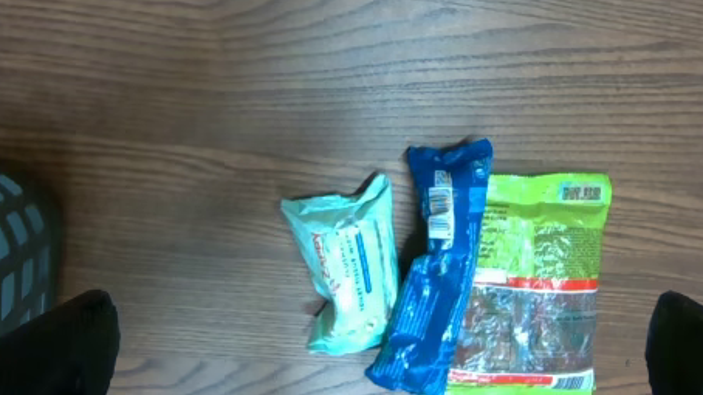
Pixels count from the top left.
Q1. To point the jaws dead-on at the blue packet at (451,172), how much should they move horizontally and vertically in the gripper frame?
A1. right 0.053 metres / down 0.101 metres

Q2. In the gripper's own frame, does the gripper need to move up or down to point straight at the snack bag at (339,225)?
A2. down

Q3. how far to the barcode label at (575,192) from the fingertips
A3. around 0.335 metres

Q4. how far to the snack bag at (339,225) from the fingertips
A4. around 0.248 metres

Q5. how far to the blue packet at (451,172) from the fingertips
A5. around 0.261 metres

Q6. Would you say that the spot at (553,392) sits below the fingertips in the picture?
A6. yes

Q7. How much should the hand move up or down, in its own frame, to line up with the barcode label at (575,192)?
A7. down 0.135 metres

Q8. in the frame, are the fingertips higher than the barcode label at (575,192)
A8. no

